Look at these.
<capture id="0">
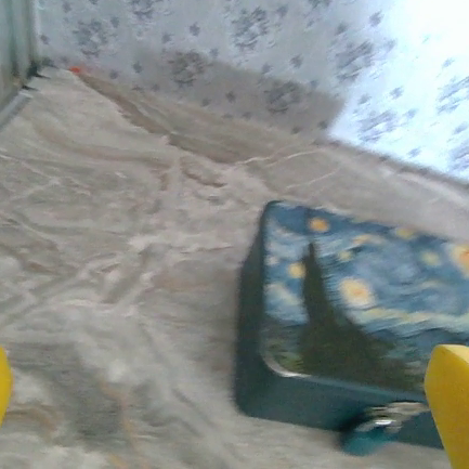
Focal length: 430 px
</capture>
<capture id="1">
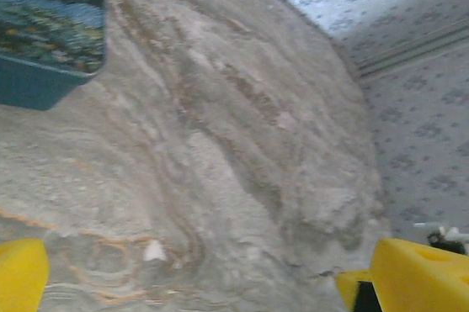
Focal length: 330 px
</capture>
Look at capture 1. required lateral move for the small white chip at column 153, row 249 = left
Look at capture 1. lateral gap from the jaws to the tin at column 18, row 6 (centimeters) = left by 9.8
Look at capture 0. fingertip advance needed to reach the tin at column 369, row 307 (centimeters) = 13.5
